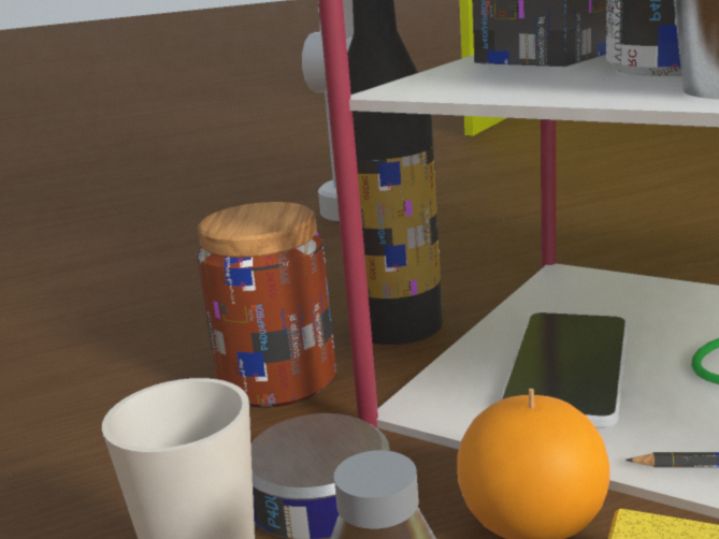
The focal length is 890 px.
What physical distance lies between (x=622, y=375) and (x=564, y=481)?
197 millimetres

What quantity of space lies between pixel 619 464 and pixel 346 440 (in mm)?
159

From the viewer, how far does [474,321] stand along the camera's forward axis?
0.729 meters

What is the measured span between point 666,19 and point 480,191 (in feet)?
1.983

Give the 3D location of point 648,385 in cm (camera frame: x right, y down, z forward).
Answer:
(19.5, 7.9, 59.3)

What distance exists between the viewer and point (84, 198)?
47.64 inches

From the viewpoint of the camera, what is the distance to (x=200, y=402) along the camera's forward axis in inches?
17.05

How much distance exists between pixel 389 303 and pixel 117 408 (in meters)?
0.311

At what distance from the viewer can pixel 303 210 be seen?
24.44 inches

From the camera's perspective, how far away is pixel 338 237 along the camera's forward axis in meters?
0.963

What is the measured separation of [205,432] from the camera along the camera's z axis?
17.21 inches

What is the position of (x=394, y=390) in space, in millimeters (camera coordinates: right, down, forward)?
(25, 86, 631)

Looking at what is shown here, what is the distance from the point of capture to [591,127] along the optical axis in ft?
4.487

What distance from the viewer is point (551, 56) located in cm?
56.1

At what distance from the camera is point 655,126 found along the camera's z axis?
1.340 m

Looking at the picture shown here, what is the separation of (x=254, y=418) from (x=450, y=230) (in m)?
0.411

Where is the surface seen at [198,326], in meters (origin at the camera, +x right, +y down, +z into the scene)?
(-0.139, 0.050, 0.767)
